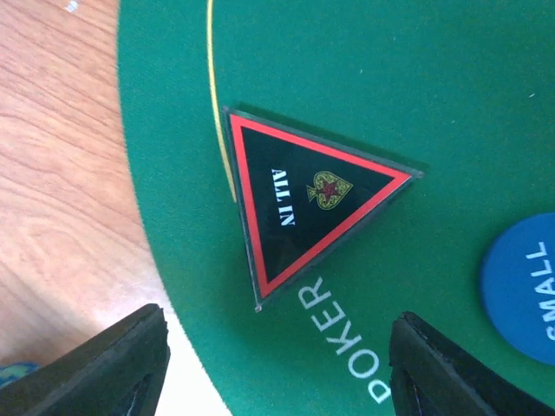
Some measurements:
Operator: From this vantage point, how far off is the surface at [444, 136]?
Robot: approximately 115 millimeters
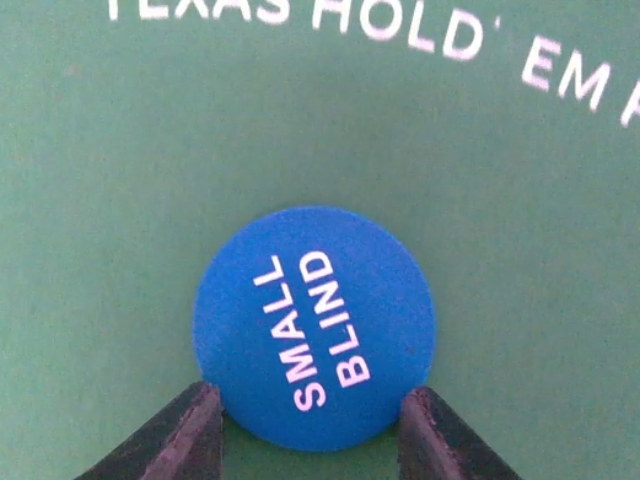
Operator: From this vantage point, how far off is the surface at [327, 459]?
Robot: approximately 95 millimeters
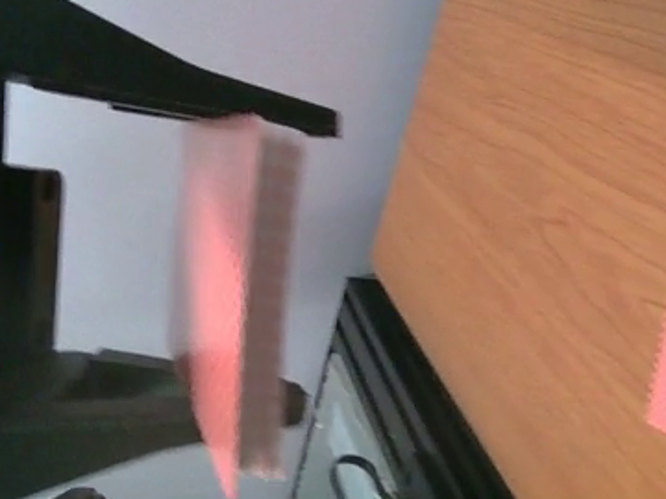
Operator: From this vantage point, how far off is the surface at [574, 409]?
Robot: approximately 304 millimeters
